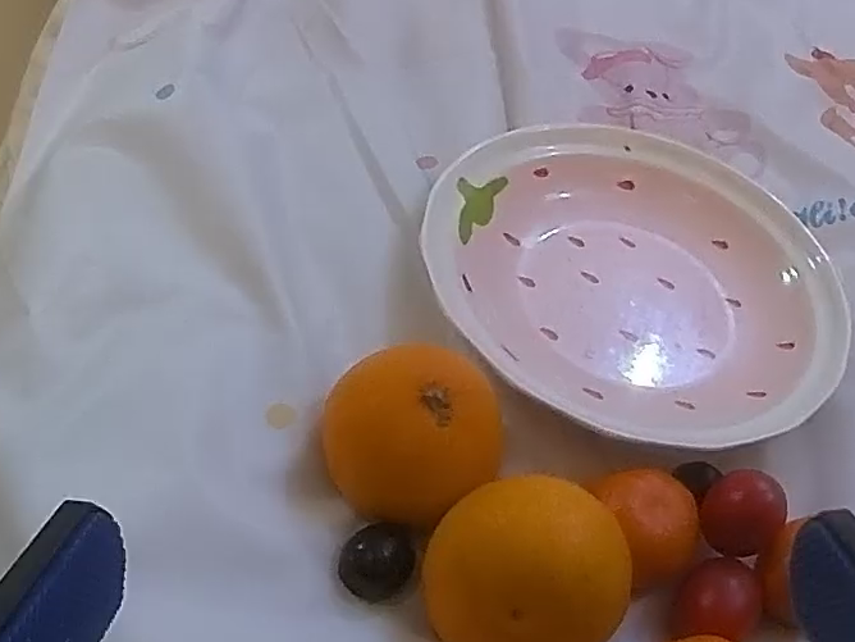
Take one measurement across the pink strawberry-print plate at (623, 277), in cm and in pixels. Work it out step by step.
Actual size ≈ 19.7 cm
Edges: (436, 184), (836, 385)
Apparent size = √((836 − 436)² + (385 − 184)²) = 448 px
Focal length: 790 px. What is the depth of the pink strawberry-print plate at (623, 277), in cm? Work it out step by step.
Distance from the camera = focal length × actual size / apparent size = 790 × 19.7 / 448 = 34.7 cm
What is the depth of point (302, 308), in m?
0.30
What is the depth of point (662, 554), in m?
0.24
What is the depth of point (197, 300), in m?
0.29
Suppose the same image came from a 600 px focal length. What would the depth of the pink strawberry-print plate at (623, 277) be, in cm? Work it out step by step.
Distance from the camera = focal length × actual size / apparent size = 600 × 19.7 / 448 = 26.4 cm
